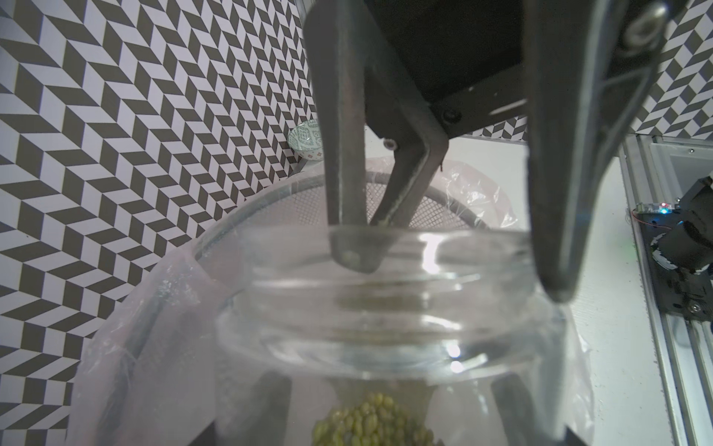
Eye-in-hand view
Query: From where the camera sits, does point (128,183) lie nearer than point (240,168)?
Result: Yes
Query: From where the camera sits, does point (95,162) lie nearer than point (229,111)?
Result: Yes
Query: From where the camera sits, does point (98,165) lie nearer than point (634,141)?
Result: Yes
